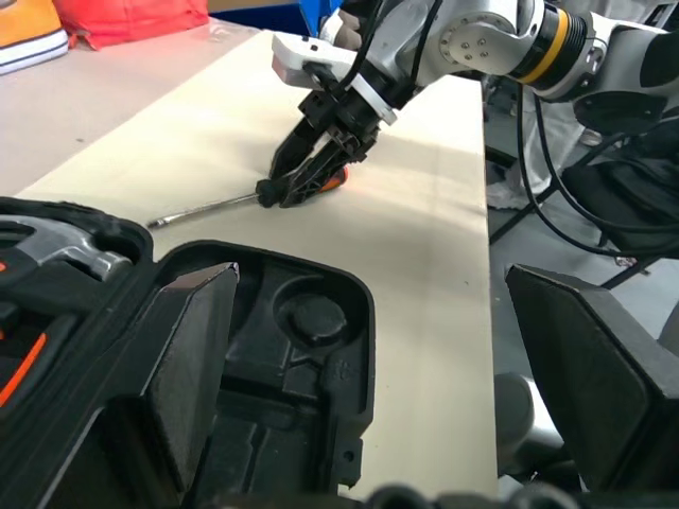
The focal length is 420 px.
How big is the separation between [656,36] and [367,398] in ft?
1.017

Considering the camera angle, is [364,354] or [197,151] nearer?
[364,354]

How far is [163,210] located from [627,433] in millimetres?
327

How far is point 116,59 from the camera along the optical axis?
0.528 m

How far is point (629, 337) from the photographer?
6.7 cm

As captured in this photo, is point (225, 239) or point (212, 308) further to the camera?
point (225, 239)

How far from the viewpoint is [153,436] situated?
2.43 inches

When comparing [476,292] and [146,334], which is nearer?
[146,334]

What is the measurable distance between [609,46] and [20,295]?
42.1 cm

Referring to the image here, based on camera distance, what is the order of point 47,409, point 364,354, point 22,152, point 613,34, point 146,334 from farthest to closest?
point 22,152, point 613,34, point 364,354, point 47,409, point 146,334

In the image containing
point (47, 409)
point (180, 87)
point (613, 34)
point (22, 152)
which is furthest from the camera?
point (180, 87)

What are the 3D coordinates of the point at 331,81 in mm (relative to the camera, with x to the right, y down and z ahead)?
(-6, -131, 312)

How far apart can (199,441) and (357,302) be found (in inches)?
7.67

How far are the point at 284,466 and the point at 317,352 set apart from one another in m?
0.064

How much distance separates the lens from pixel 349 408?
214 millimetres

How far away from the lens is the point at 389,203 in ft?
1.272

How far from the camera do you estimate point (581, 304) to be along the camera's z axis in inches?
2.94

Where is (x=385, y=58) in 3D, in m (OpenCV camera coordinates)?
(0.036, -0.151, 0.317)

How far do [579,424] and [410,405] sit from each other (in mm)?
176

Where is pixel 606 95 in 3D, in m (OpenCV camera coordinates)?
(0.200, -0.120, 0.309)

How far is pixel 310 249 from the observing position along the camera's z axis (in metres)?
0.323

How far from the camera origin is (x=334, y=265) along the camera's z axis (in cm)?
31.5

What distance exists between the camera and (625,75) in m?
0.296
